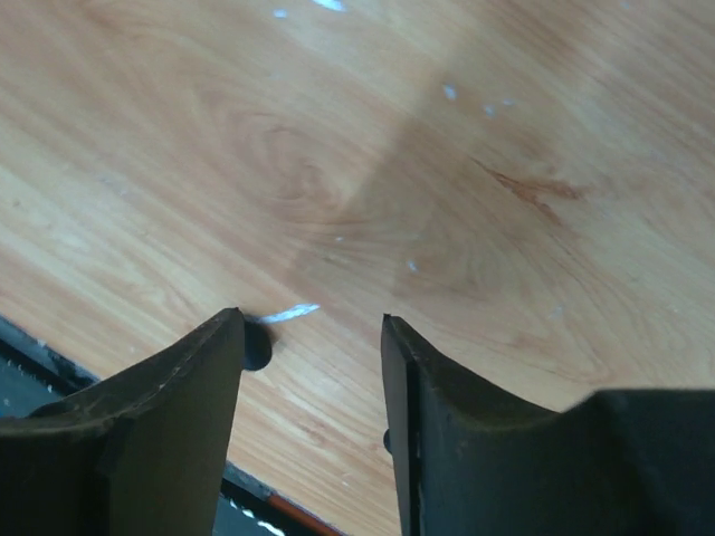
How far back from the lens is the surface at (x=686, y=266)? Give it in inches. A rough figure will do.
Looks like 5 inches.
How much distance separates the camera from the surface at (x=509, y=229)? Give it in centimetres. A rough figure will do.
Approximately 14 centimetres.
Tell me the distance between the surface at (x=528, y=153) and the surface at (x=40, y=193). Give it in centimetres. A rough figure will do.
Best guess: 18 centimetres.
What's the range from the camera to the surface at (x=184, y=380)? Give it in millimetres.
I'd estimate 89 millimetres.
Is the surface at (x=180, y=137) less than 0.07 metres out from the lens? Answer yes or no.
no
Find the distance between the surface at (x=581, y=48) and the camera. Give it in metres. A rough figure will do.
I'd estimate 0.11 metres.
